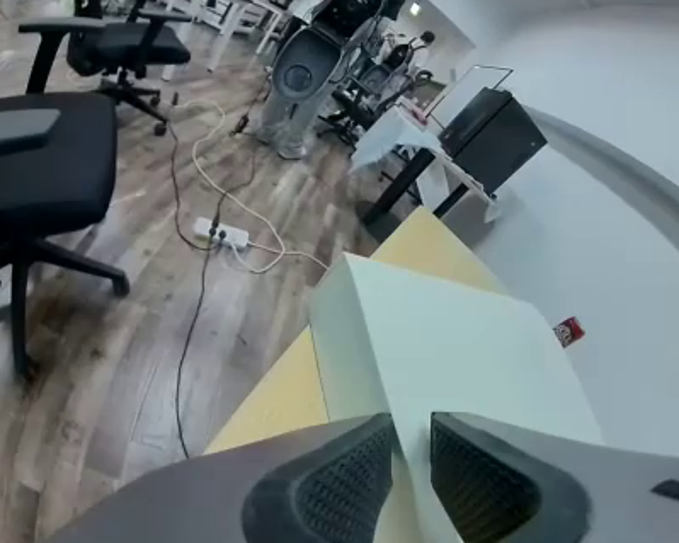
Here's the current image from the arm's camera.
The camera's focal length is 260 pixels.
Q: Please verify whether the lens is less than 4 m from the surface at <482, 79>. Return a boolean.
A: true
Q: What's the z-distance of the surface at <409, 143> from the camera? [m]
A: 1.28 m
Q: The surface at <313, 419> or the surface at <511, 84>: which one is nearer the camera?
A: the surface at <313, 419>
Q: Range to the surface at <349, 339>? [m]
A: 0.14 m
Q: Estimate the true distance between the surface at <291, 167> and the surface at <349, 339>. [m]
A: 1.87 m
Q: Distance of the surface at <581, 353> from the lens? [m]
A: 0.75 m
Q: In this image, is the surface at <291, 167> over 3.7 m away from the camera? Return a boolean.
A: false
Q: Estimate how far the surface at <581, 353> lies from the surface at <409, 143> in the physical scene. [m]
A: 1.35 m
